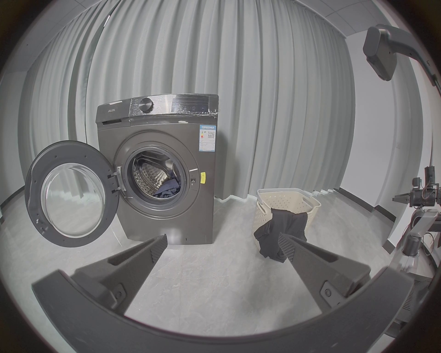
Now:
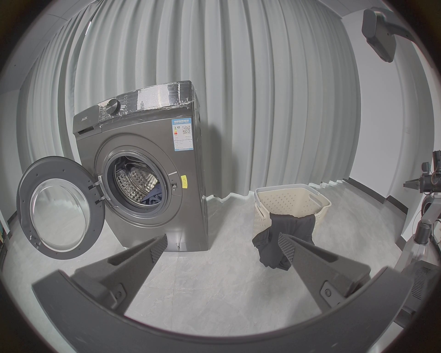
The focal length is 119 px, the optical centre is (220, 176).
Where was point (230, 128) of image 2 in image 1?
[235, 136]
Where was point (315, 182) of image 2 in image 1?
[308, 190]
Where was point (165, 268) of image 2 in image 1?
[171, 259]
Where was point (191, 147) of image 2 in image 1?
[213, 149]
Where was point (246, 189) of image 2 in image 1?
[245, 193]
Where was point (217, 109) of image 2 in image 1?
[226, 117]
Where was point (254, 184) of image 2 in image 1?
[253, 188]
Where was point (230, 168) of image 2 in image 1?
[232, 172]
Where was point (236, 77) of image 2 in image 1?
[245, 90]
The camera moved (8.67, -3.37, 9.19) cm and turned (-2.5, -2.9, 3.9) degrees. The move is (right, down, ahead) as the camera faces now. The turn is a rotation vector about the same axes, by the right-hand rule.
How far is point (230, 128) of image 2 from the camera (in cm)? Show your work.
Same point in image 1: (235, 136)
Lens distortion: small
Corrected for the turn = (235, 136) rotated by (2.5, 2.9, -3.9) degrees = (238, 129)
Shift in x = 238 − 230 = 8 px, too small to triangulate
Estimated depth ≈ 95.8 cm
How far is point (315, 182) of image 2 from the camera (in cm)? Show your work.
Same point in image 1: (308, 190)
Lens distortion: too large to triangulate
Estimated depth ≈ 128.9 cm
